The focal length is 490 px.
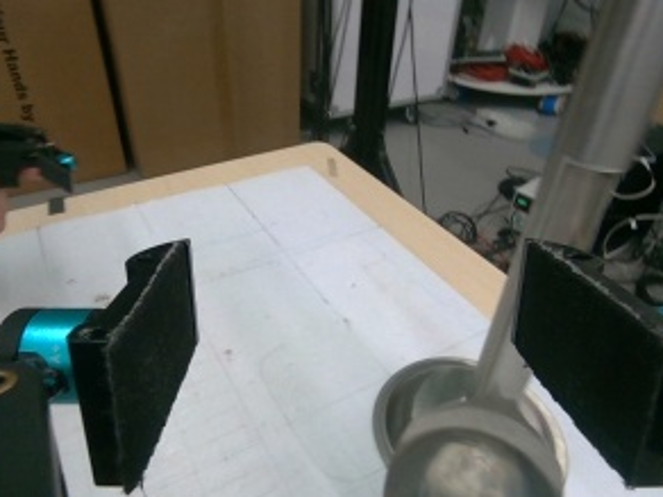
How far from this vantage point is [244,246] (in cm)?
58.5

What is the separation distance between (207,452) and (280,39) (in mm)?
1952

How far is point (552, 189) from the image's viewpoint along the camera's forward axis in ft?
0.82

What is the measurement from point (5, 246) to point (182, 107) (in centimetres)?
150.2

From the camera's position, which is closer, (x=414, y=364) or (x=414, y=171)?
(x=414, y=364)

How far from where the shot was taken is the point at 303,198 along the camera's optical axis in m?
0.68

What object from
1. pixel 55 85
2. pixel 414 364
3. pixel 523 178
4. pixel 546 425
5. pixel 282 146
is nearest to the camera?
pixel 546 425

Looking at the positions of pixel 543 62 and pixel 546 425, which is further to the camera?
pixel 543 62

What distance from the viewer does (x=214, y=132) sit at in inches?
81.79

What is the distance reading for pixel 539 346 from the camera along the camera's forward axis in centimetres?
9.8

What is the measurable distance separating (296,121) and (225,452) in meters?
2.04

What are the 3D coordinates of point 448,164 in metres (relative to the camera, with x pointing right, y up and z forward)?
(0.523, 0.379, 2.265)

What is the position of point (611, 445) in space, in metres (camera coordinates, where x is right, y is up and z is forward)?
(0.044, -0.031, 0.079)

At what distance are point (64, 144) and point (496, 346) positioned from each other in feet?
6.42

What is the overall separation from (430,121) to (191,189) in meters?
2.16

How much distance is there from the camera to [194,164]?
6.882 ft

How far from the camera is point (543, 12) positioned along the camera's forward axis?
9.472 ft

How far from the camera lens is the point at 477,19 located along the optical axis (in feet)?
9.81

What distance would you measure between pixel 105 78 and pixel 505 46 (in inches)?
87.09

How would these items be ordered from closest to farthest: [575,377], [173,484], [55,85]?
[575,377]
[173,484]
[55,85]

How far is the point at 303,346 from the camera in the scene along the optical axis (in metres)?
0.46

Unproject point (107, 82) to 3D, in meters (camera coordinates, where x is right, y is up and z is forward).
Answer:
(-0.852, 0.631, 1.827)
